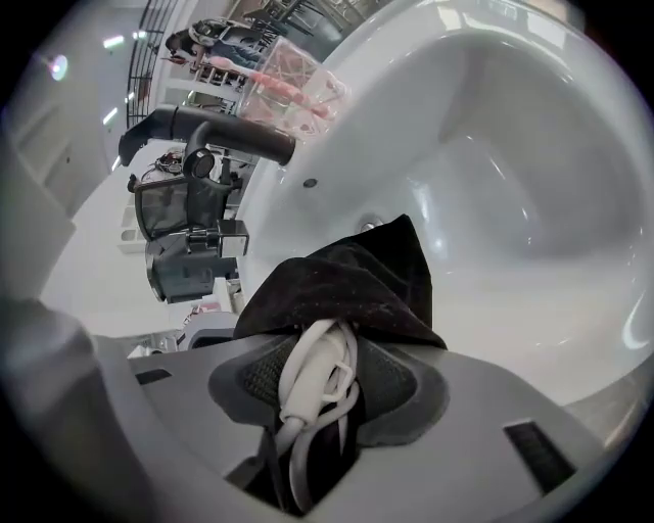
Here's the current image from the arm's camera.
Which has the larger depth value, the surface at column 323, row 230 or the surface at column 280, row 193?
surface at column 323, row 230
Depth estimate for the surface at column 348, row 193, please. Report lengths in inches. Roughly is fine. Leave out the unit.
9
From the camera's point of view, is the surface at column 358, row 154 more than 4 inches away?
yes
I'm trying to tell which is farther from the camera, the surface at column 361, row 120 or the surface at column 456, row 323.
surface at column 456, row 323
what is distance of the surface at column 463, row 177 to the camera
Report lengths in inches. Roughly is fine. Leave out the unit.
6
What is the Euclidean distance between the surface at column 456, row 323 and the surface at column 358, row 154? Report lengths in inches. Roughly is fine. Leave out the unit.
10
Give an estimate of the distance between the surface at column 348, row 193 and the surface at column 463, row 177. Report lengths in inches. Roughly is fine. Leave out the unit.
6
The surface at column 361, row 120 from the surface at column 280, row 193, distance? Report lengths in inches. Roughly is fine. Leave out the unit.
6
